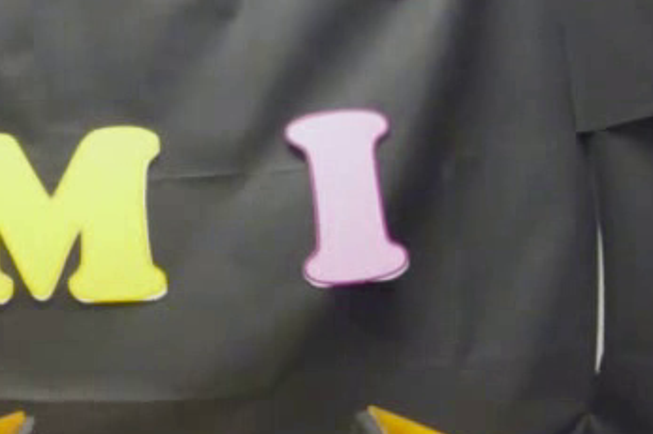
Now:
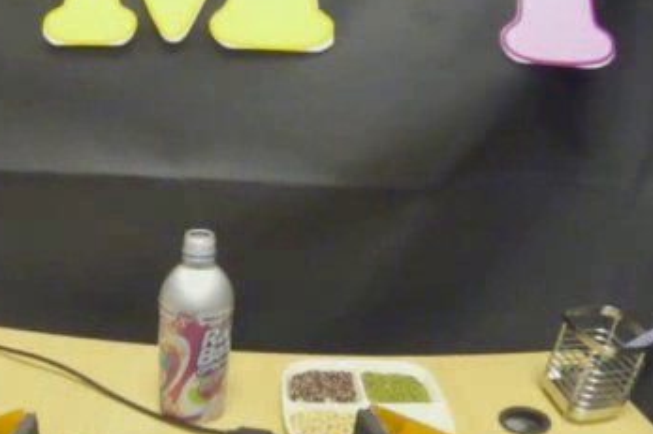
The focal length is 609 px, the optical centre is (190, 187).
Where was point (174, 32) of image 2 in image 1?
[41, 292]
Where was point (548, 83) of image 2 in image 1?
[355, 294]
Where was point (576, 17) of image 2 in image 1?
[372, 237]
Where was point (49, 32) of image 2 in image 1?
out of view
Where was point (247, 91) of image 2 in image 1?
[103, 332]
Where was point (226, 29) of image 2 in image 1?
[81, 287]
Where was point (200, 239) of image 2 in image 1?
out of view
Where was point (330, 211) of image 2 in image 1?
[180, 418]
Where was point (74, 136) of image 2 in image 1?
out of view
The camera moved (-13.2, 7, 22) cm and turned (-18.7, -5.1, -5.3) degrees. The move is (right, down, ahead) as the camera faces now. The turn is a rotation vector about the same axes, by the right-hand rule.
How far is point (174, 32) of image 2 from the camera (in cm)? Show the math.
Same point in image 1: (41, 292)
Lens distortion: too large to triangulate
Depth by eye ≈ 73.7 cm
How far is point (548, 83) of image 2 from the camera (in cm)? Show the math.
Same point in image 1: (355, 294)
Lens distortion: too large to triangulate
Depth by eye ≈ 68.7 cm
